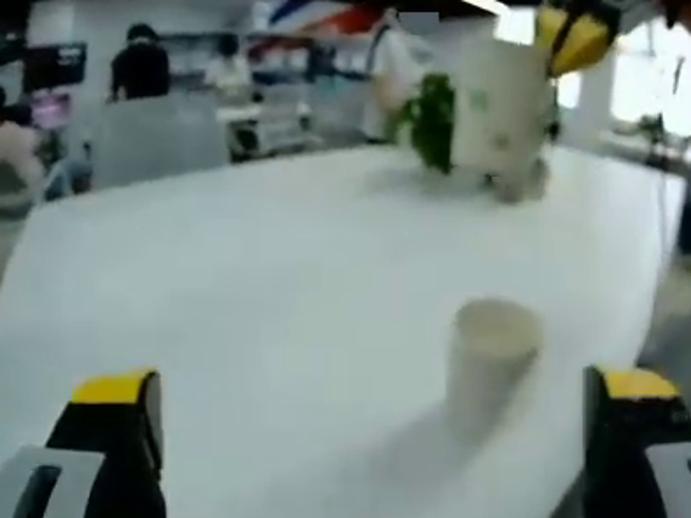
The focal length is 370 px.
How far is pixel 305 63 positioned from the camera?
5.07m

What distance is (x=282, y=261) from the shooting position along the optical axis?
1.948 ft

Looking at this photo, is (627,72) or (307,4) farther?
(307,4)

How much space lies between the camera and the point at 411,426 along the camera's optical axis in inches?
12.20

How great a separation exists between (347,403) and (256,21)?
5652 mm

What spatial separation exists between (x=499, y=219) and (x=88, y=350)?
791 millimetres

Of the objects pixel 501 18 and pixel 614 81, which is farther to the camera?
pixel 501 18

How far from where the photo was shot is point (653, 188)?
1095 millimetres

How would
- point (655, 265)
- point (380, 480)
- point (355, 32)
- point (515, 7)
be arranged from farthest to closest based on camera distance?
point (355, 32)
point (515, 7)
point (655, 265)
point (380, 480)

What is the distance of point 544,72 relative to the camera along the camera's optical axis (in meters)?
0.18

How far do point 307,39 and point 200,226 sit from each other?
5416mm

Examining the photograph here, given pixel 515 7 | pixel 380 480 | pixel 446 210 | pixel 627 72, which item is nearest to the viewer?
pixel 380 480

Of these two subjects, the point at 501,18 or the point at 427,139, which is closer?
the point at 427,139

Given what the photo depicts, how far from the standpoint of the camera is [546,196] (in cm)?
92.5

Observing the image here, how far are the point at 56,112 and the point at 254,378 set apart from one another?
306.1 centimetres

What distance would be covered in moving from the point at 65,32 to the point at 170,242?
5.05 meters

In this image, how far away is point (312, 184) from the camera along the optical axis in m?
0.99

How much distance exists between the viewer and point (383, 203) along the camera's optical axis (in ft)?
2.80

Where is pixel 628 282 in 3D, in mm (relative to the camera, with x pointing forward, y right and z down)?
(502, 480, 56)

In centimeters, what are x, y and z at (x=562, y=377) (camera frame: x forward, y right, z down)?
(34.4, 23.3, 13.6)

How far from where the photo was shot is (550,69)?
0.585ft

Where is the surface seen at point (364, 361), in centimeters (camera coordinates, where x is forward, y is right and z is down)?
(39.1, 2.0, 11.1)

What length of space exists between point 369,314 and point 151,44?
2.35 meters
